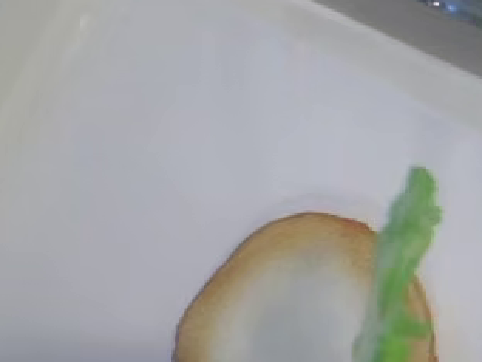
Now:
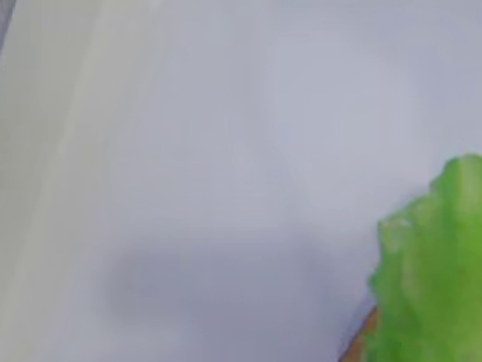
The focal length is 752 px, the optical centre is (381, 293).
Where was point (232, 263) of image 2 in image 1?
[123, 229]
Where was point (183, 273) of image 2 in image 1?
[82, 232]
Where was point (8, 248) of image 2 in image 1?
out of view
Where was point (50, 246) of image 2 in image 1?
out of view
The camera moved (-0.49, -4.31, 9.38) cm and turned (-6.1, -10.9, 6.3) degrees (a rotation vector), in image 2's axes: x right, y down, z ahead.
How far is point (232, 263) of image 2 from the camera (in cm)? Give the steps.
Same point in image 1: (123, 229)
Lens distortion: small
With the camera's turn undone = (123, 229) rotated by (6.1, 10.9, -6.3) degrees = (263, 172)
Parallax in y = 172 - 263 = -91 px
Pixels from centre = 172 - 293 = -121 px
Depth = (focal length * move down - pixels from centre * move ahead) / parallax = (752 * (-4.31) - (-121) * 9.38) / (-91) = (-3241.12 - (-1134.98)) / (-91) = -2106.14 / (-91) = 23.1 cm
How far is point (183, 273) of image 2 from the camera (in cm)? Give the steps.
Same point in image 1: (82, 232)
Lens distortion: small
With the camera's turn undone = (82, 232) rotated by (6.1, 10.9, -6.3) degrees = (226, 180)
Parallax in y = 180 - 273 = -93 px
Pixels from centre = 180 - 293 = -113 px
Depth = (focal length * move down - pixels from centre * move ahead) / parallax = (752 * (-4.31) - (-113) * 9.38) / (-93) = (-3241.12 - (-1059.94)) / (-93) = -2181.18 / (-93) = 23.5 cm
